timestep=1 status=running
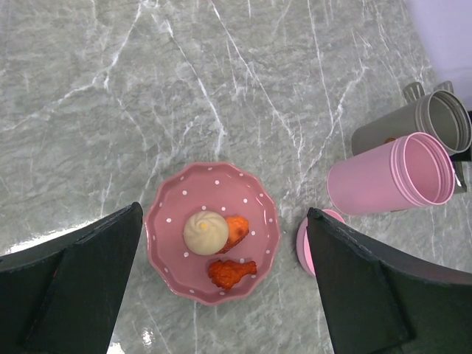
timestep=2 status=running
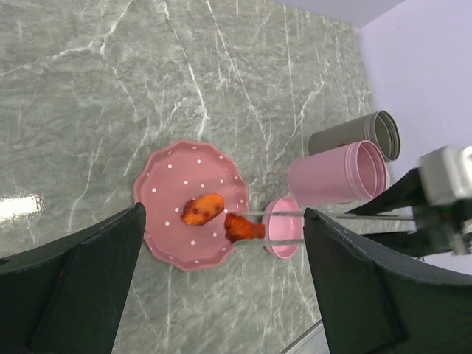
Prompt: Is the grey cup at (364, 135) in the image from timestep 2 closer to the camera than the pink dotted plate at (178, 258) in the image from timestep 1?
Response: Nope

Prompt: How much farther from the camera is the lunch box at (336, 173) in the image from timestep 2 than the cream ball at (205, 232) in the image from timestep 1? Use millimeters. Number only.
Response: 143

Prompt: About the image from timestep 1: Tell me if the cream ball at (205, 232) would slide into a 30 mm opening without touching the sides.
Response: Nope

